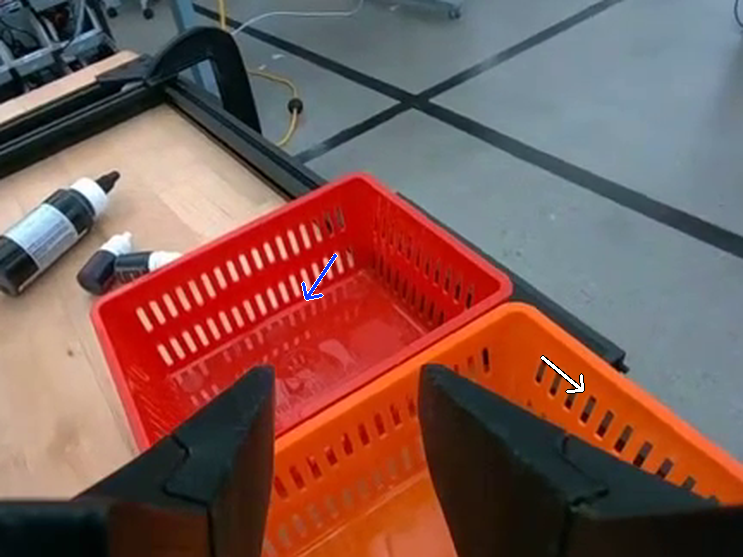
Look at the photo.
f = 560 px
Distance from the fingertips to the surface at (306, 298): 19.6cm.
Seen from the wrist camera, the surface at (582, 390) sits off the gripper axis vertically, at 4.1cm down.
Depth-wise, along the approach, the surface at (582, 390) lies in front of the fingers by 6.8cm.
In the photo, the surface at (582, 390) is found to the right of the gripper.
